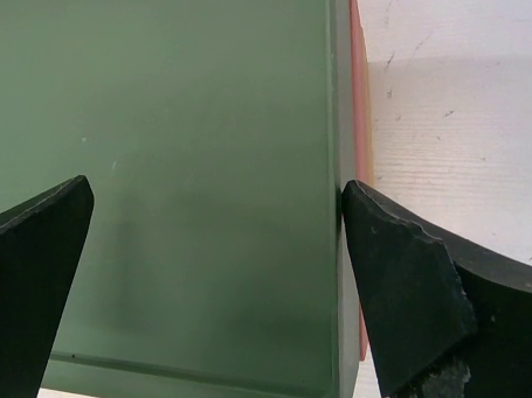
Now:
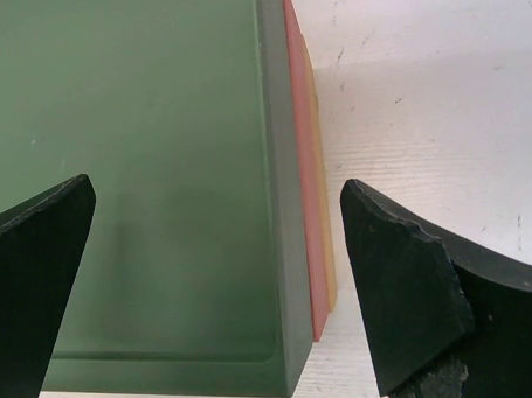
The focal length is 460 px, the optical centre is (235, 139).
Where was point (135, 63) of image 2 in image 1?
[176, 87]
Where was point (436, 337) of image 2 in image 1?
on the gripper
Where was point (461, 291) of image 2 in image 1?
on the gripper
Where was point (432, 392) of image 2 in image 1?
on the gripper
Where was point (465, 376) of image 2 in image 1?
on the gripper
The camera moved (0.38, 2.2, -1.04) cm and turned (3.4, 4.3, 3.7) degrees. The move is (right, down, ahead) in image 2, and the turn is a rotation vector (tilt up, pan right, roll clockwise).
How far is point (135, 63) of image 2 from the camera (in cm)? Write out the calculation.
In image 1: (176, 87)
Lens distortion: small
Corrected for the turn = (176, 87) rotated by (-3.4, -4.3, -3.7) degrees = (138, 119)
Shift in y = 119 - 63 = 56 px
Pixels from centre = 119 - 139 = -20 px
Depth = (focal length * move down - pixels from centre * move ahead) / shift = (460 * 2.2 - (-20) * (-1.04)) / 56 = (1012 - 20.8) / 56 = 991.2 / 56 = 17.7 cm
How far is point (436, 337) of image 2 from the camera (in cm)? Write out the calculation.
In image 1: it moves with the camera, so can't triangulate
Depth ≈ 8.2 cm
